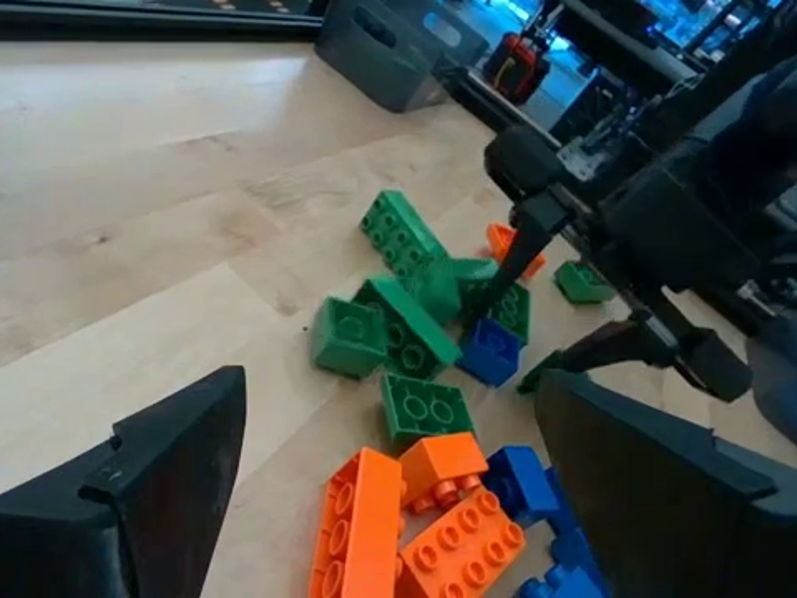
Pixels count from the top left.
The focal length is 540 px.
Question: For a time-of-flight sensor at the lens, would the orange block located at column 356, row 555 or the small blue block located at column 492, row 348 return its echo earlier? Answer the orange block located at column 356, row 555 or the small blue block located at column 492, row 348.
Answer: the orange block

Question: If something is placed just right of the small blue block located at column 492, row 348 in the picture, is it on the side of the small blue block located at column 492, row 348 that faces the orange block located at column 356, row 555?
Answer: no

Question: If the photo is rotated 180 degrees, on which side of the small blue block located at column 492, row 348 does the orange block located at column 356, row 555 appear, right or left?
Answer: right

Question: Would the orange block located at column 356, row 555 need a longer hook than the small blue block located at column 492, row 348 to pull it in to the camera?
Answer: no

